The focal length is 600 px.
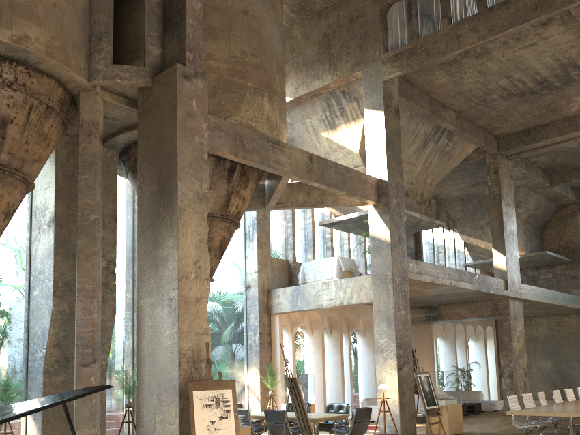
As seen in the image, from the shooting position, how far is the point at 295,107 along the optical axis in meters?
18.2

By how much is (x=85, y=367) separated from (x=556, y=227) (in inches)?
973

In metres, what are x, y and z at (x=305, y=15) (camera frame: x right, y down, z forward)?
(0.42, -5.63, 17.76)

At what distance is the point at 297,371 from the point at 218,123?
5189 centimetres

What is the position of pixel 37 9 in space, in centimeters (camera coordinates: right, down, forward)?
(-371, -303, 919)

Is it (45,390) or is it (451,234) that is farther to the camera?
(451,234)

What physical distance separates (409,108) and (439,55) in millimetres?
3449

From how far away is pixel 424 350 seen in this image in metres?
23.8

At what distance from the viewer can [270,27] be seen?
1332cm

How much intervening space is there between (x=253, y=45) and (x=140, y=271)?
5.60 metres

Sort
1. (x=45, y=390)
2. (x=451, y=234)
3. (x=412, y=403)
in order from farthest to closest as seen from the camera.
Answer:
(x=451, y=234) → (x=412, y=403) → (x=45, y=390)

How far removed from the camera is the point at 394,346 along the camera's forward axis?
1402cm

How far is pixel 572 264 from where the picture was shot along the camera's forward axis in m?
27.4

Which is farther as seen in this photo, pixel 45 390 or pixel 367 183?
pixel 367 183

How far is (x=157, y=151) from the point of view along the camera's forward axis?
9.75m

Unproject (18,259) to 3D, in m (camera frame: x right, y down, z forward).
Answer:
(-20.99, 3.23, 45.99)

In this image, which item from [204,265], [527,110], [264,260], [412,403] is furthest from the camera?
[527,110]

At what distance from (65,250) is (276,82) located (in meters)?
5.61

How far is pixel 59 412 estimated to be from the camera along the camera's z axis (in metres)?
10.9

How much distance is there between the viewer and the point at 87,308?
9316 mm

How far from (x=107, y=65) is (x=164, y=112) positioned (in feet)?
4.08

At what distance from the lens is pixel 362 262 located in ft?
70.9

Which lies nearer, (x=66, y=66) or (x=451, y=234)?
(x=66, y=66)
